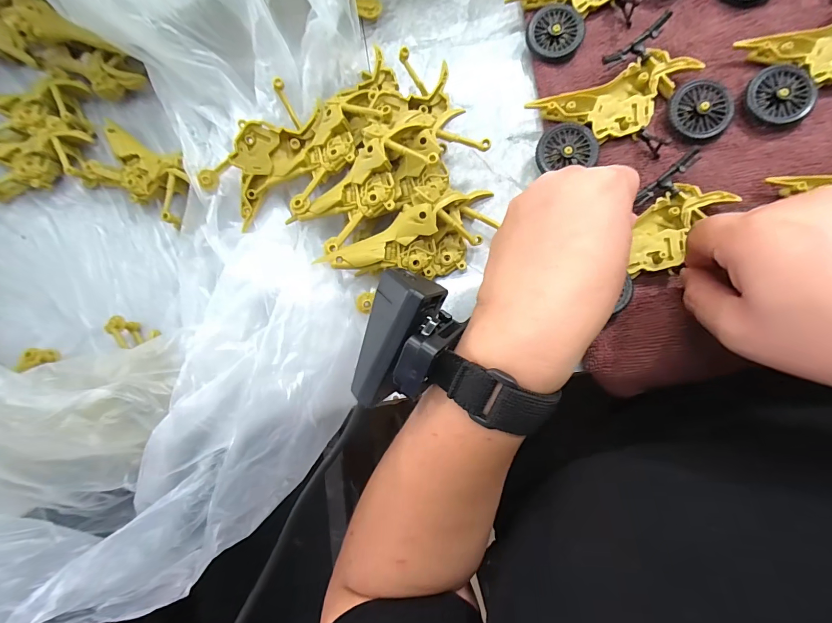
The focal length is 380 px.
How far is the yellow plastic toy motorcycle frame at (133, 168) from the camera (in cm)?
28.4
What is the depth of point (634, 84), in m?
0.235
